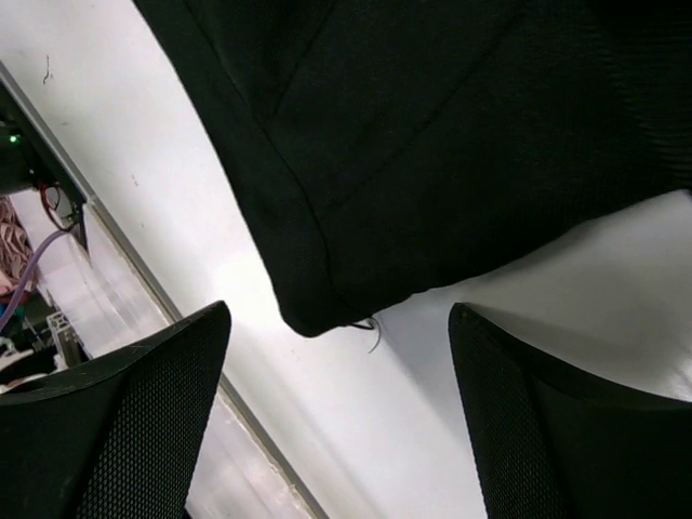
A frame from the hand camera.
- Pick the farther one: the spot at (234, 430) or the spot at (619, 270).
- It would be the spot at (234, 430).
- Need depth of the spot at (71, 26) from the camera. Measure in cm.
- The camera is 25.9 centimeters from the spot at (71, 26).
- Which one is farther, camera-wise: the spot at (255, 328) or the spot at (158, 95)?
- The spot at (255, 328) is farther.
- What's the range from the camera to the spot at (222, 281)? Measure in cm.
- The spot at (222, 281) sits about 26.7 centimeters away.
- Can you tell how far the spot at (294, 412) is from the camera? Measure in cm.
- Close to 27.6 centimeters.
